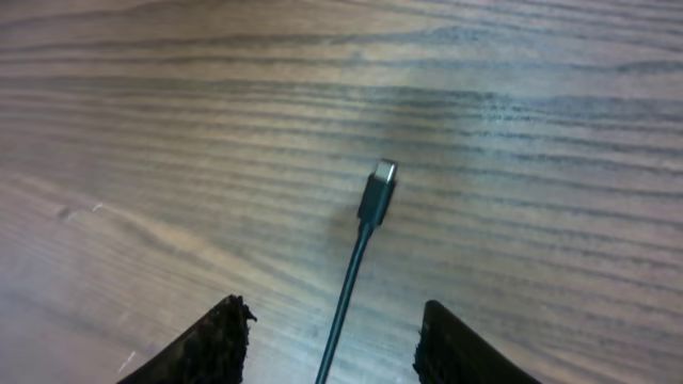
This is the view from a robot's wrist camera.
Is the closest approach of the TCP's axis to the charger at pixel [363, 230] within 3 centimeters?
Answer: yep
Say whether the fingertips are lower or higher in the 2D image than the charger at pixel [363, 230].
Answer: lower
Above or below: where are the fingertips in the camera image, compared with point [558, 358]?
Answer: above
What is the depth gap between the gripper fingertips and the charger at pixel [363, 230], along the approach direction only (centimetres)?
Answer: 6.3
